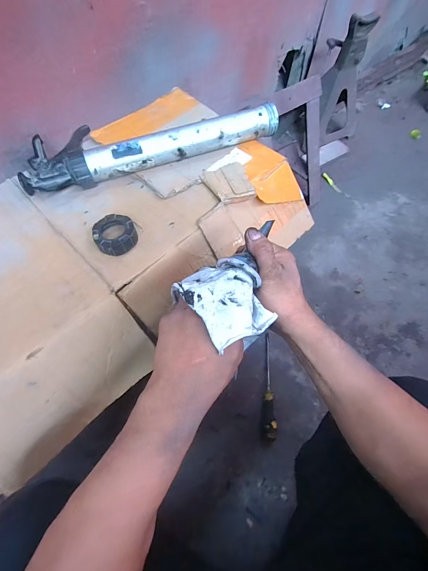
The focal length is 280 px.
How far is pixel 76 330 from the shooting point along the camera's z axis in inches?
15.43

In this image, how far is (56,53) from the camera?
0.522 m

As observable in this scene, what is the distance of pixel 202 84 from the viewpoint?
0.764 meters

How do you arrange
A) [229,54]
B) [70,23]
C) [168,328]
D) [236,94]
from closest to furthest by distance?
[168,328] → [70,23] → [229,54] → [236,94]

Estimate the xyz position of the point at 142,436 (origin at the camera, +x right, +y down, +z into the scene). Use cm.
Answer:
(-5.9, 12.4, 22.7)

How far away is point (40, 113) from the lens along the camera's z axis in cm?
57.5

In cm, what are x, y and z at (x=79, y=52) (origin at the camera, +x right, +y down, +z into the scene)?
(-26.3, -45.7, 54.1)

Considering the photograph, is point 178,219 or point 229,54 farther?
point 229,54

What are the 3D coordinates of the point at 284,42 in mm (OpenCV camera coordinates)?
(219, -755, 858)

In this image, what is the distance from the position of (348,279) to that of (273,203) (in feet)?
1.410

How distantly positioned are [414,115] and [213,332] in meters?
1.465

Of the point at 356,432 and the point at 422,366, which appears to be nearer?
the point at 356,432

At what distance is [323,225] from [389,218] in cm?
22.1

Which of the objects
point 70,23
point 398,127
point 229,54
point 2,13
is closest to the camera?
point 2,13

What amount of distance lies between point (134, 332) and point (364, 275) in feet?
2.327

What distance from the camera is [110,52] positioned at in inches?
22.48

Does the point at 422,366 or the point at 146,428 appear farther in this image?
the point at 422,366

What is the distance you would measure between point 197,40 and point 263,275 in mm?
700

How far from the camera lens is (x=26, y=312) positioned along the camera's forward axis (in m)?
0.393

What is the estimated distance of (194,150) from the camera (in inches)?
20.15

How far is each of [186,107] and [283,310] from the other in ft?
1.752

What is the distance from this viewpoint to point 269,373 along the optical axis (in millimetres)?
688

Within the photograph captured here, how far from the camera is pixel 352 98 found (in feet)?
3.198
